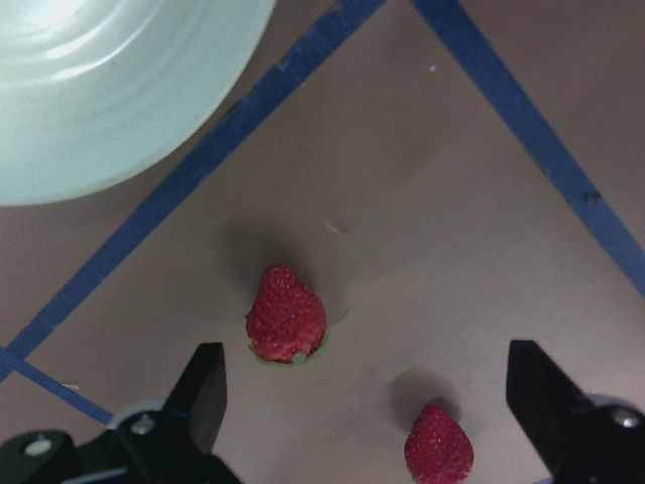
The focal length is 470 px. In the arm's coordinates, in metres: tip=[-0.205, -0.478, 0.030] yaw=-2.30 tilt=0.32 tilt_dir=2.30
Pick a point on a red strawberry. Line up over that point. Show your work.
Red strawberry: at (285, 320)
Spot straight below the gripper: (363, 292)
Error right in the picture ~ -0.028 m
Error up in the picture ~ 0.004 m
Picture right, in the arm's axes = (cos(yaw), sin(yaw)) = (cos(-2.30), sin(-2.30)) = (-0.666, -0.746)
Picture up, in the arm's axes = (-sin(yaw), cos(yaw)) = (0.746, -0.666)
Move = error right * picture right + error up * picture up = -0.028 * (-0.666, -0.746) + 0.004 * (0.746, -0.666) = (0.022, 0.018) m
Target = tip + move = (-0.205, -0.478) + (0.022, 0.018) = (-0.183, -0.460) m
Distance to move = sqrt(0.022**2 + 0.018**2) = 0.028 m
Lined up before moving (within 0.02 m)? 0.028 >= 0.02, so no
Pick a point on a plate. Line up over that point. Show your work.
Plate: at (108, 83)
Spot straight below the gripper: (363, 292)
Error right in the picture ~ -0.077 m
Error up in the picture ~ 0.085 m
Picture right, in the arm's axes = (cos(yaw), sin(yaw)) = (cos(-2.30), sin(-2.30)) = (-0.666, -0.746)
Picture up, in the arm's axes = (-sin(yaw), cos(yaw)) = (0.746, -0.666)
Move = error right * picture right + error up * picture up = -0.077 * (-0.666, -0.746) + 0.085 * (0.746, -0.666) = (0.115, 0.001) m
Target = tip + move = (-0.205, -0.478) + (0.115, 0.001) = (-0.090, -0.477) m
Distance to move = sqrt(0.115**2 + 0.001**2) = 0.115 m
Lined up before moving (within 0.02 m)? 0.115 >= 0.02, so no
